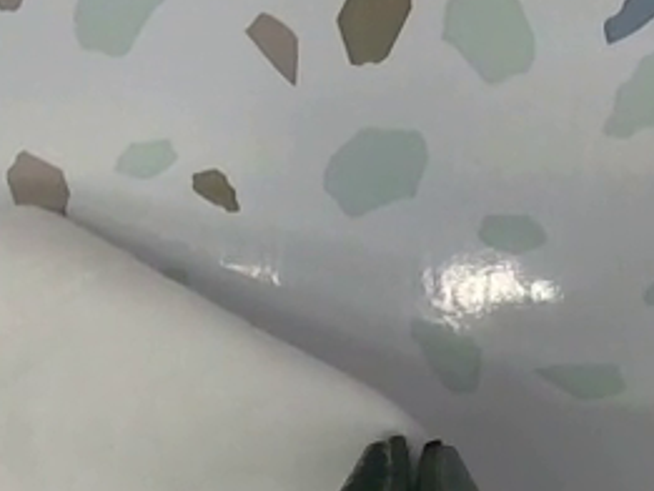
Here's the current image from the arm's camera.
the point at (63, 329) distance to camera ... 18.2 cm
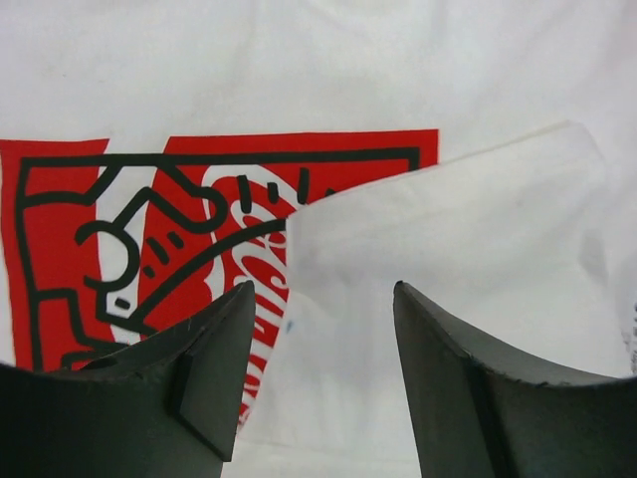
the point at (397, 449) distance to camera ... 24.6 cm
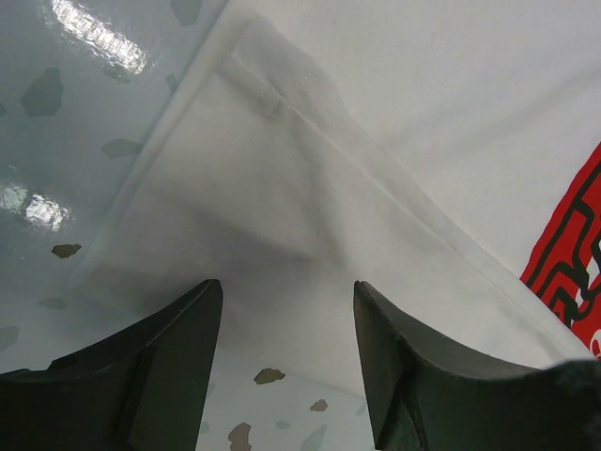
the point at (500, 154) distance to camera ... 19.9 cm
